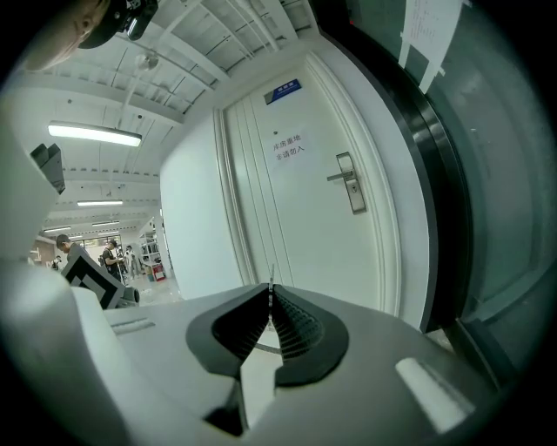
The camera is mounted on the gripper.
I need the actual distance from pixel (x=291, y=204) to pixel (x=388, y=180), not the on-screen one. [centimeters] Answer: 55.1
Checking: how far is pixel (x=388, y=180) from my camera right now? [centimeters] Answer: 52.3
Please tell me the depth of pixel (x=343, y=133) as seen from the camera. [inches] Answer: 24.5
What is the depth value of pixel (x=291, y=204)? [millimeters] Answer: 801
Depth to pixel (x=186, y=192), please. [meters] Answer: 1.252
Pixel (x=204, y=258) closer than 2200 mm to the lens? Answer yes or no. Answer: yes
